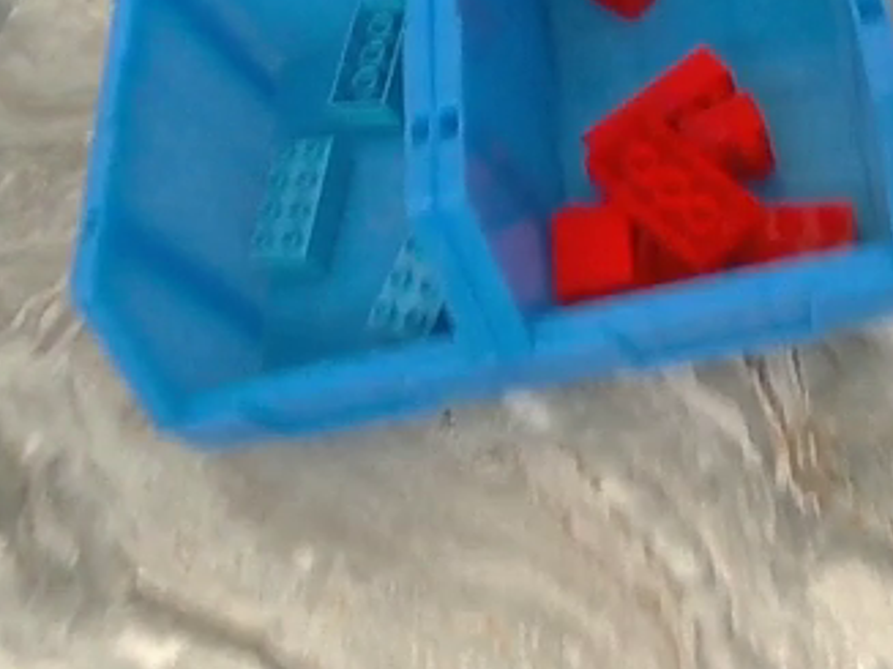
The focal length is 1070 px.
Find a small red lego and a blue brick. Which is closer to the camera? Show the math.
Small red lego: at (593, 252), depth: about 41.6 cm
Blue brick: at (309, 176), depth: about 49.9 cm
Depths: 41.6 < 49.9
Closer: small red lego
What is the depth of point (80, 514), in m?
0.502
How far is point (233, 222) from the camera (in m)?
0.494
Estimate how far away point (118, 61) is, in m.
0.445
